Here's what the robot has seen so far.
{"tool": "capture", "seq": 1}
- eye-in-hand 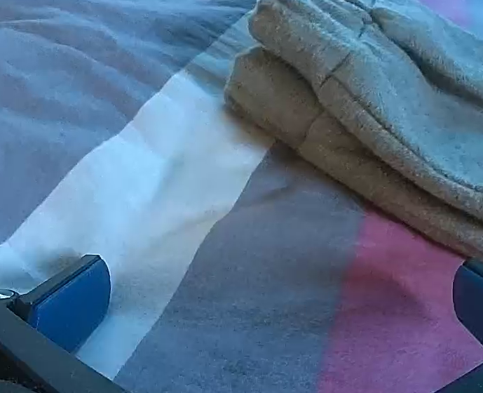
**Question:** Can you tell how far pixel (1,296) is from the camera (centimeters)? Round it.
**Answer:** The range from the camera to pixel (1,296) is 10cm.

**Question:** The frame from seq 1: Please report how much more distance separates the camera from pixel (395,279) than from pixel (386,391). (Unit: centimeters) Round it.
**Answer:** The additional distance from the camera to pixel (395,279), beyond pixel (386,391), is 3cm.

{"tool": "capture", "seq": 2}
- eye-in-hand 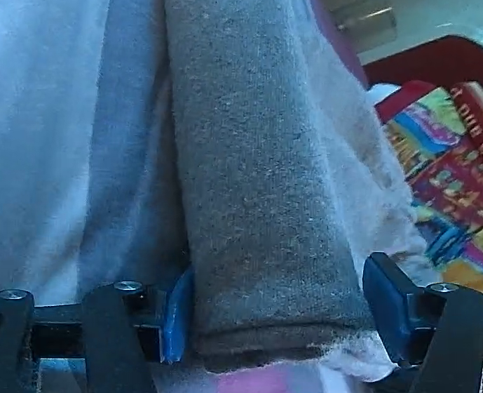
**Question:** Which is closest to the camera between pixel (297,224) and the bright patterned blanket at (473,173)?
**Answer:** Looking at pixel (297,224) and the bright patterned blanket at (473,173), what sits nearer the lens is pixel (297,224).

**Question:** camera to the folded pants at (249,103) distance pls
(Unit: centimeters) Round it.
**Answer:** The camera sees the folded pants at (249,103) at a depth of 16cm.

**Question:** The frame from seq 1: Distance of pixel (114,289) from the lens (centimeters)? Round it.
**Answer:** The camera sees pixel (114,289) at a depth of 14cm.

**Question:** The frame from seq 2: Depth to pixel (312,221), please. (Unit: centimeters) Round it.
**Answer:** In camera coordinates, pixel (312,221) has a depth of 14cm.

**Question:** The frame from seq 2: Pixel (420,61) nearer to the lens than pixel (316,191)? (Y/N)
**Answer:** N

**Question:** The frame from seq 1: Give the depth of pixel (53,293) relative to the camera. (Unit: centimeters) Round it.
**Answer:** Seen from the camera, pixel (53,293) lies at a depth of 10cm.

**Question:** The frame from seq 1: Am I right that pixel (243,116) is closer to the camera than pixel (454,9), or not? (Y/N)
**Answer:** Y

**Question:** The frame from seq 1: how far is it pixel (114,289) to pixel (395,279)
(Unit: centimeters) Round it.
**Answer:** The vector from pixel (114,289) to pixel (395,279) has a length of 9cm.

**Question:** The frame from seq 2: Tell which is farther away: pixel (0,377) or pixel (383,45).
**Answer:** Given pixel (0,377) and pixel (383,45), the farther one from the lens is pixel (383,45).

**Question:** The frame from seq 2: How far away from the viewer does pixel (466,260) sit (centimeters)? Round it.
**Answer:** The camera sees pixel (466,260) at a depth of 85cm.

